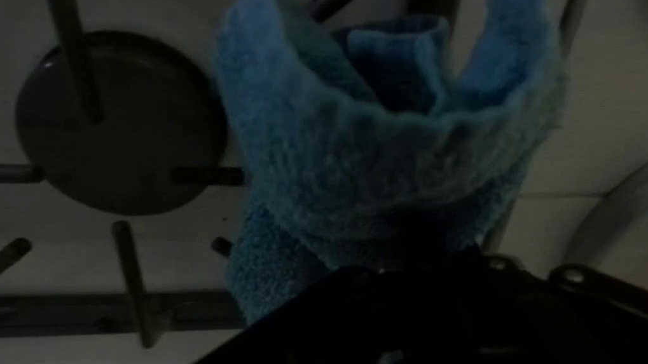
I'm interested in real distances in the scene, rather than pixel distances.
The Euclidean distance from pixel (205, 213) to pixel (121, 14) measures 10 cm.
The Euclidean distance from pixel (4, 218) to pixel (116, 59) measures 11 cm.
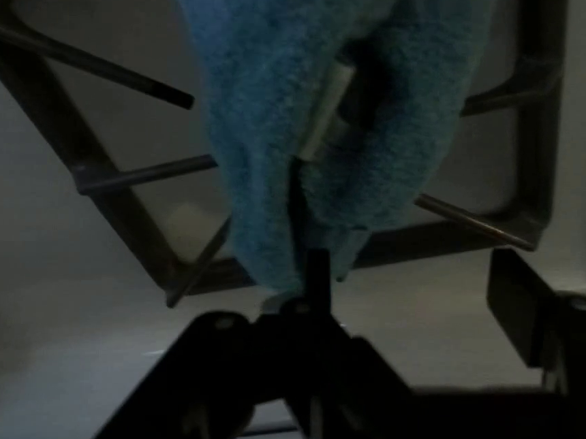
The Euclidean distance from pixel (522, 65) to pixel (353, 197) measures 14 cm.
The Euclidean distance from pixel (16, 434) to pixel (554, 99) measures 43 cm.
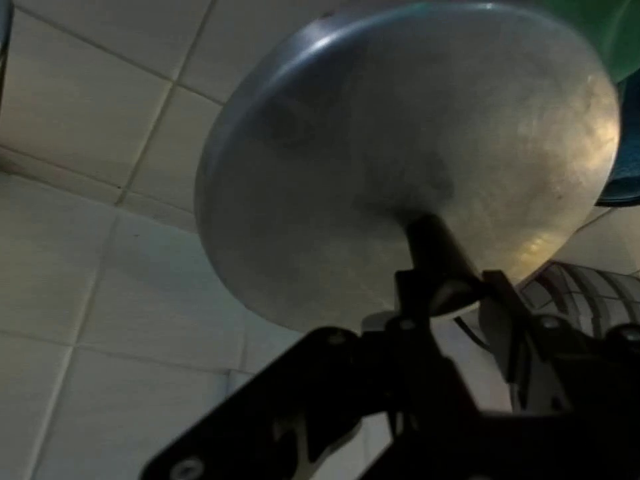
The Euclidean distance from pixel (399, 295) to pixel (53, 207) measures 31 cm.
The Euclidean distance from pixel (207, 63) to pixel (104, 445) measures 24 cm.
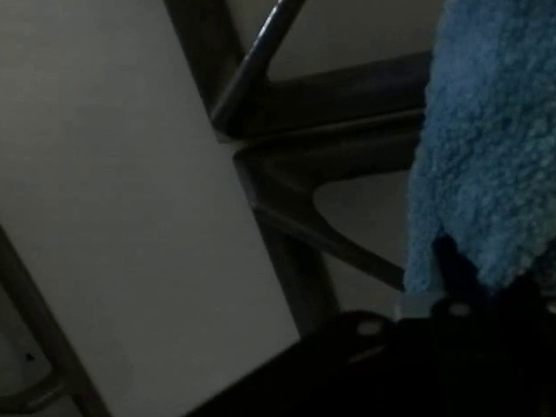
The Euclidean distance from pixel (464, 194) to pixel (284, 60) measures 12 cm.
The Euclidean distance from pixel (242, 139) to pixel (518, 202) measures 14 cm.
